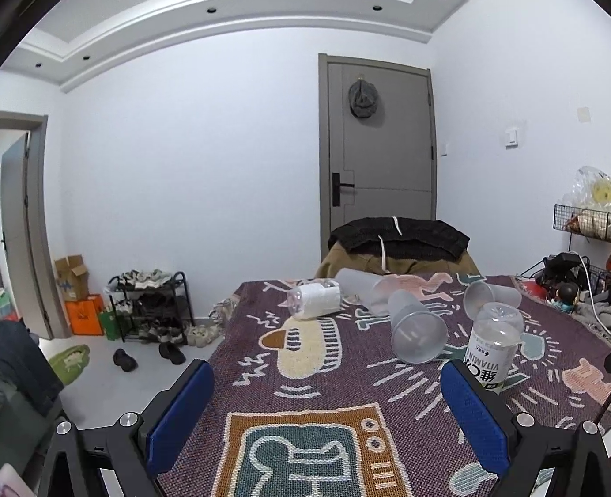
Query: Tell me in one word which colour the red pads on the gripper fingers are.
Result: Blue
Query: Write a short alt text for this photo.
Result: Robot gripper facing plastic containers on patterned cloth
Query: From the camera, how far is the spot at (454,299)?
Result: 23.6 inches from the camera.
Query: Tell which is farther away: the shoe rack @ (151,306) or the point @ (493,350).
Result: The shoe rack is more distant.
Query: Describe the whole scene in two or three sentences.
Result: A surface covered with a patterned purple cloth holds several clear plastic containers, some lying on their sides, with two blue-padded gripper fingers in front. Behind it are white walls, a closed grey door with a dark cap hanging on it, and dark and tan fabric below the door. On the left, a rack of shoes stands by the wall near some boxes and an open doorway.
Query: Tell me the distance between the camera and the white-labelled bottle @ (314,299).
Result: The depth is 20.9 inches.
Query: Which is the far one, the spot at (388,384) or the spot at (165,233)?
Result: The spot at (165,233), I'd say.
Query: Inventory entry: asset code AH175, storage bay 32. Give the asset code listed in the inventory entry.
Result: AH175
